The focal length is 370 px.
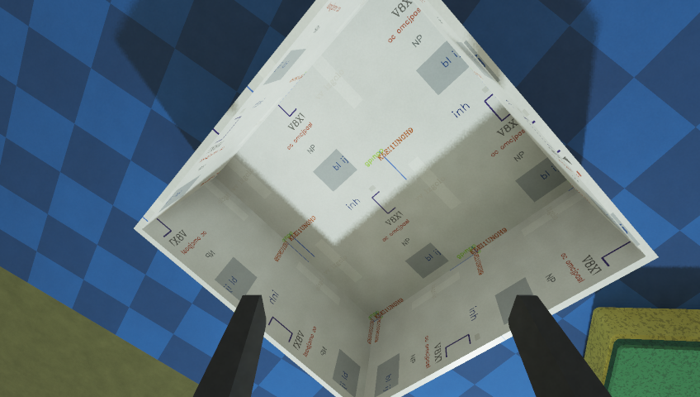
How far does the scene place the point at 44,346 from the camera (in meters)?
1.466

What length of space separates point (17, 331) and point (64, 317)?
0.270 metres

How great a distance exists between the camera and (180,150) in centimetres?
21.2

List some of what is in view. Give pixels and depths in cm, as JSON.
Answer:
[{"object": "bin", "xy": [388, 201], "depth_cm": 20.1}, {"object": "sponge", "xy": [645, 351], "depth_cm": 18.0}]

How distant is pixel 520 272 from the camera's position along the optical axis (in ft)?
0.544

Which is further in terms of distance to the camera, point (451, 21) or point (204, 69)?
point (204, 69)

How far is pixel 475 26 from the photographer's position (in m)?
0.164

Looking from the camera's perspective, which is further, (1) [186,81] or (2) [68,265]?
(2) [68,265]

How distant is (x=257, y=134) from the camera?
0.647ft

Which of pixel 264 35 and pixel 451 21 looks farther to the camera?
pixel 264 35

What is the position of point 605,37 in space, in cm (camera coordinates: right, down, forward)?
(10.9, -6.9, 15.8)

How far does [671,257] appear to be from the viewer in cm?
19.1

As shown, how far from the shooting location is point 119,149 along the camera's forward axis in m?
0.218

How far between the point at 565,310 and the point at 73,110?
30.6 centimetres

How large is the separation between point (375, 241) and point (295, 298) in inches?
2.14

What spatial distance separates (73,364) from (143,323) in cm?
164.5

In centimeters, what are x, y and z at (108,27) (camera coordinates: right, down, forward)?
(-12.4, -8.8, 19.0)

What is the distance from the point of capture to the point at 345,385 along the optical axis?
0.597 ft
